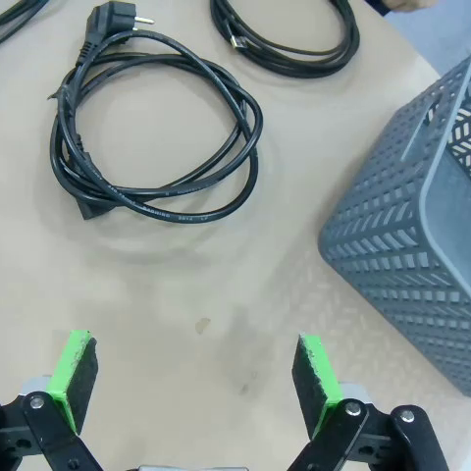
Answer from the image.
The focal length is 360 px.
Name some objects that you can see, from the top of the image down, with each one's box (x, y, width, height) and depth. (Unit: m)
coiled black power cable: [210, 0, 150, 78], 0.284 m
coiled black power cable: [50, 30, 213, 194], 0.220 m

